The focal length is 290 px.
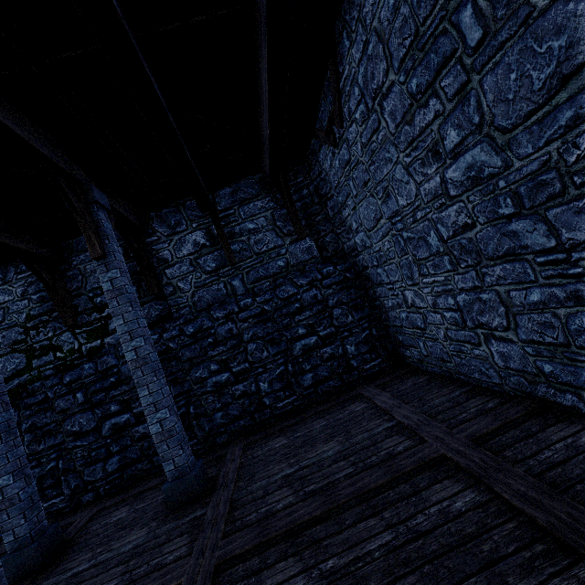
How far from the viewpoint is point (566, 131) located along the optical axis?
2.24 meters

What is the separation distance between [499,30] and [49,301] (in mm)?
9376

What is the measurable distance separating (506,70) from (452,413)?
3884 millimetres

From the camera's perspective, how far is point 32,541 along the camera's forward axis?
4375mm

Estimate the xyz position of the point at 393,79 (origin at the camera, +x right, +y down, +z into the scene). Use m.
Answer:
(1.31, -2.76, 3.79)

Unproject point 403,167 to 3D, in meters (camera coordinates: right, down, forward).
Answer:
(1.62, -1.82, 4.28)

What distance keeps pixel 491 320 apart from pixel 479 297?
1.05 feet

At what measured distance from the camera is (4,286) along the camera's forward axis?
7180mm

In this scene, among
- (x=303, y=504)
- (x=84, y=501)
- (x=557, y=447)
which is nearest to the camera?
(x=557, y=447)

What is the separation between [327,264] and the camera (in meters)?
7.64

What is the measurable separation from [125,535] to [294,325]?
465 cm

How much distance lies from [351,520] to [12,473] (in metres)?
5.14

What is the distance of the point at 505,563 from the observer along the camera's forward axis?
1.94 metres

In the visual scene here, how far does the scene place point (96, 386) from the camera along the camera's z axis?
6.66 m

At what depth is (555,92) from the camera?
221 centimetres

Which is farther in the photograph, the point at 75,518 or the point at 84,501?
the point at 84,501

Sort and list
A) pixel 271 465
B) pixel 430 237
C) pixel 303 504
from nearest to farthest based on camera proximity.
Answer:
pixel 303 504 < pixel 430 237 < pixel 271 465

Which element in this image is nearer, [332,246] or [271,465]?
[271,465]

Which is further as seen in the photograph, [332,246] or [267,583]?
[332,246]

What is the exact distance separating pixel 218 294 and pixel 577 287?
6.53m

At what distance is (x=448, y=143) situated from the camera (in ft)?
11.0

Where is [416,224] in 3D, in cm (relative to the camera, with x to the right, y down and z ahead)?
(191, -105, 450)

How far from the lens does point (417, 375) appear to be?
600 cm
